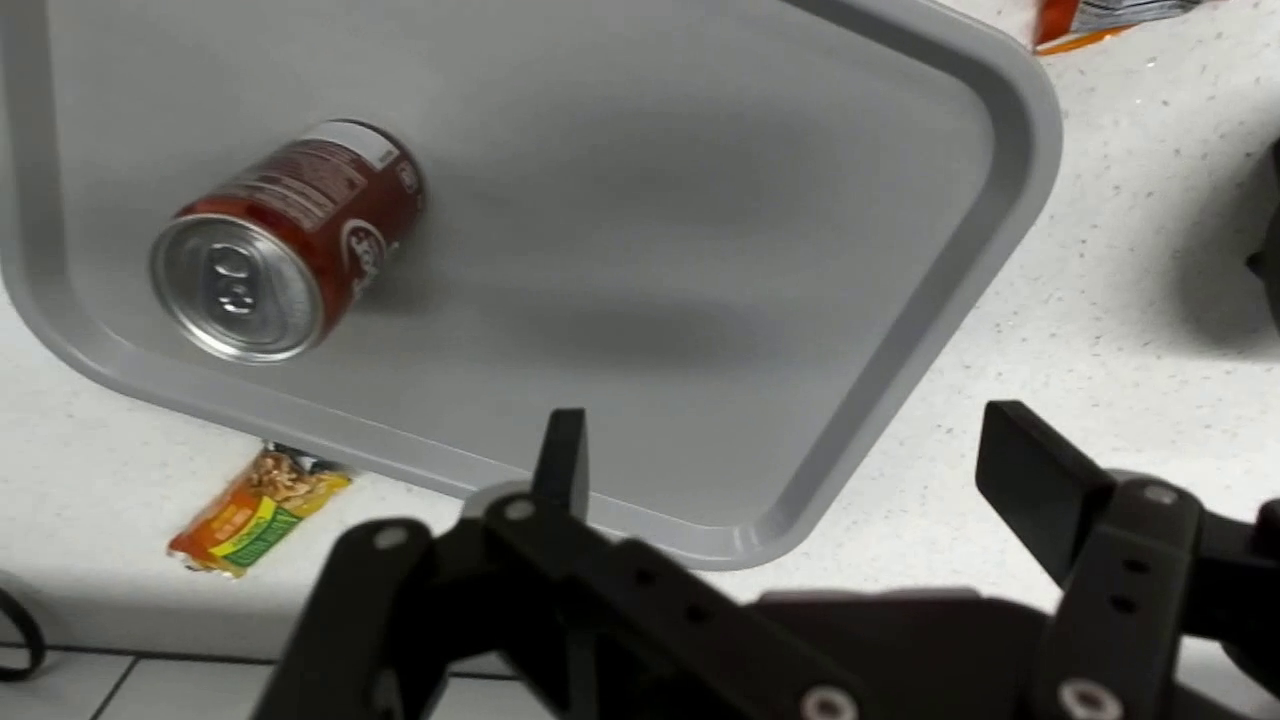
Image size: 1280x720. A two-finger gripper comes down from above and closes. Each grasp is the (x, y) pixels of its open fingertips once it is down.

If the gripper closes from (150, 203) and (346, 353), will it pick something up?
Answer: Yes

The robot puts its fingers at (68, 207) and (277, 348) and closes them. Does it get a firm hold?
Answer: No

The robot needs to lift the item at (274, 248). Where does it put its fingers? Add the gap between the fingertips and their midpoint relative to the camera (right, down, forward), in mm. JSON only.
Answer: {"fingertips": [[183, 165], [369, 332]], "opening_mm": 79, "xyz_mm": [-126, -34, 253]}

